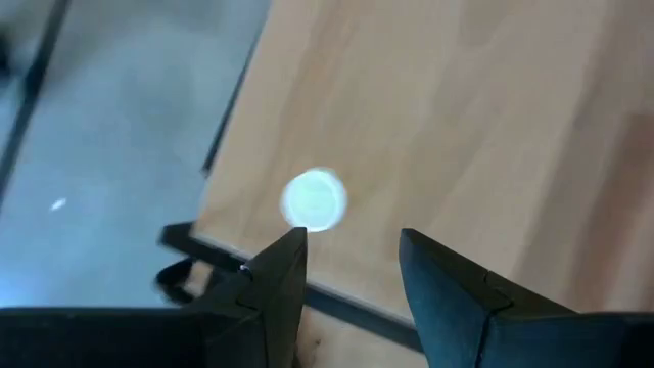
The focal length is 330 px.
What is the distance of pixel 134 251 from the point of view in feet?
3.57

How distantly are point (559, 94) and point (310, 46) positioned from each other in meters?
0.15

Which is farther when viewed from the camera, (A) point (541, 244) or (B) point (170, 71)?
(B) point (170, 71)

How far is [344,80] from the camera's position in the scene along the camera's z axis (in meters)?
0.21

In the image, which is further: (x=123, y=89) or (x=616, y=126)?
(x=123, y=89)

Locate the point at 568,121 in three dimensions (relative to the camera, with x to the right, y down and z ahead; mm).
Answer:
(143, -39, 196)

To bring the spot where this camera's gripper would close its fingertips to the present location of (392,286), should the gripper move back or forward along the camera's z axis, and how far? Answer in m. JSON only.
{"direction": "forward", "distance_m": 0.094}

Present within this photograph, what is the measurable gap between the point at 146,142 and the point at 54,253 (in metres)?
0.51

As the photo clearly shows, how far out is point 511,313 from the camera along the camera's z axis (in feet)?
0.19

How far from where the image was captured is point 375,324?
0.680ft

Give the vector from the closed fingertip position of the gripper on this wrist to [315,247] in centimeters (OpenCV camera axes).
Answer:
(-1.9, 2.0, 10.0)

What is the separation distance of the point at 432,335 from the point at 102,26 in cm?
147.3

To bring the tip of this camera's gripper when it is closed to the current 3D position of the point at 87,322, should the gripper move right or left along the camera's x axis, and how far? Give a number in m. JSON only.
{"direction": "left", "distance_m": 0.035}

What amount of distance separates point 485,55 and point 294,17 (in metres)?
0.12

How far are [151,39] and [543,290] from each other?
1.30 meters

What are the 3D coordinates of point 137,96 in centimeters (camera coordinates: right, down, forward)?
(-64.4, -30.3, 110.4)

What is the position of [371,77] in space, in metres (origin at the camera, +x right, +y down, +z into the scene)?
(0.026, -0.068, 0.206)

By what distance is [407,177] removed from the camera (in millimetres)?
206

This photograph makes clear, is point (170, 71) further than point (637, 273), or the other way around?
point (170, 71)

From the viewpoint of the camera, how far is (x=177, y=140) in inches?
42.04

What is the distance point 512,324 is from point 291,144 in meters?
0.18

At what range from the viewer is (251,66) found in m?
0.21

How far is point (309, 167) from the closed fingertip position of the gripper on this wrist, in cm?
11.1

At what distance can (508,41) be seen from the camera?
195 millimetres

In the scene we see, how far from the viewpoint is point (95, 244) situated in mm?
1105
